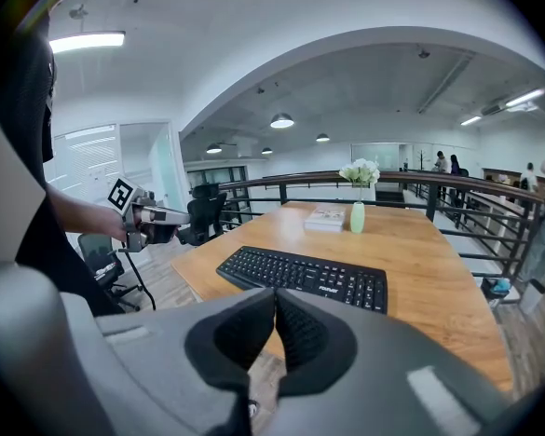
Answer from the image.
whether the surface at <255, 183> is farther from the viewer than the keyboard at <306, 274>
Answer yes or no.
yes
Report the depth value at the surface at <173, 173>. I need it in m. Leave out the unit.
2.3
Could you check if the surface at <369, 125> is closer to the camera than 2 m? Answer yes or no.
no
For this image, determine the depth of the surface at <374, 182>. I need it in m. Leave out the unit.
0.5
Measure the straight-line distance from the surface at <173, 173> to the keyboard at <306, 274>. I need it in m. Leave out the unit.
3.0
nearer the camera? the surface at <366, 136> or the surface at <172, 173>
surface at <172, 173>
Any idea how far the surface at <361, 283> is from the surface at <172, 173> (m)? Leave out the unit.
3.1
Using depth, how far is the surface at <374, 182> from the surface at <255, 183> (m)? Leave out the unit.
1.3
